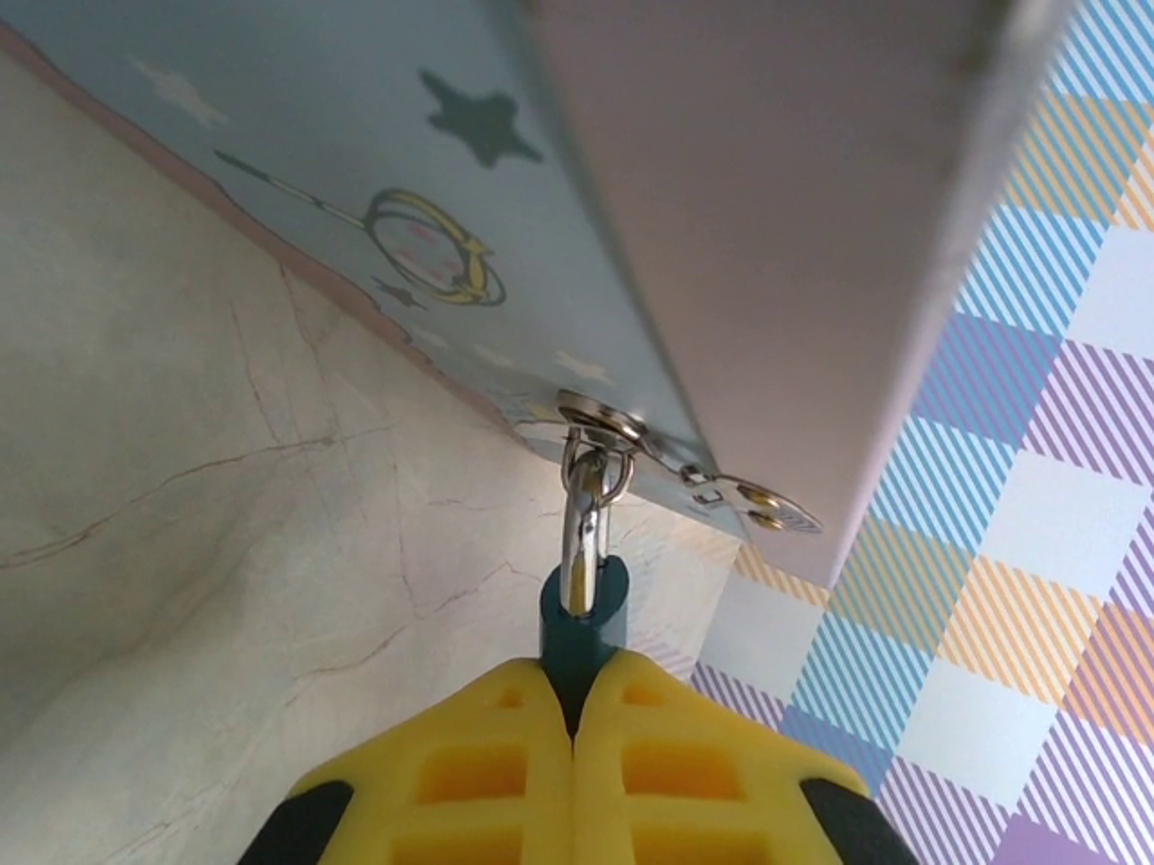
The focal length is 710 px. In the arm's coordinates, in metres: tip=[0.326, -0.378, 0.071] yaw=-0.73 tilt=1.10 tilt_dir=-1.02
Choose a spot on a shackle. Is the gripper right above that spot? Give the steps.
Shackle: at (585, 514)
Going straight down, the gripper lands at: (291, 563)
Gap right in the picture ≈ 0.014 m
Gap up in the picture ≈ 0.018 m
Picture right, in the arm's axes = (cos(yaw), sin(yaw)) = (cos(-0.73), sin(-0.73)) = (0.745, -0.667)
Picture up, in the arm's axes = (-sin(yaw), cos(yaw)) = (0.667, 0.745)
Move = gap right × picture right + gap up × picture up = 0.014 × (0.745, -0.667) + 0.018 × (0.667, 0.745) = (0.022, 0.004) m
New position = tip + move = (0.326, -0.378) + (0.022, 0.004) = (0.348, -0.374) m
Length of the move = √(0.022² + 0.004²) = 0.022 m
Lined up (within 0.02 m)? 0.022 ≥ 0.02, so no
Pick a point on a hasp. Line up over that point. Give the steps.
Hasp: at (604, 424)
Going straight down, the gripper lands at: (291, 563)
Gap right in the picture ≈ 0.028 m
Gap up in the picture ≈ 0.023 m
Picture right, in the arm's axes = (cos(yaw), sin(yaw)) = (cos(-0.73), sin(-0.73)) = (0.745, -0.667)
Picture up, in the arm's axes = (-sin(yaw), cos(yaw)) = (0.667, 0.745)
Move = gap right × picture right + gap up × picture up = 0.028 × (0.745, -0.667) + 0.023 × (0.667, 0.745) = (0.036, -0.002) m
New position = tip + move = (0.326, -0.378) + (0.036, -0.002) = (0.362, -0.380) m
Length of the move = √(0.036² + (-0.002)²) = 0.036 m
Lined up already (within 0.02 m)? 0.036 ≥ 0.02, so no
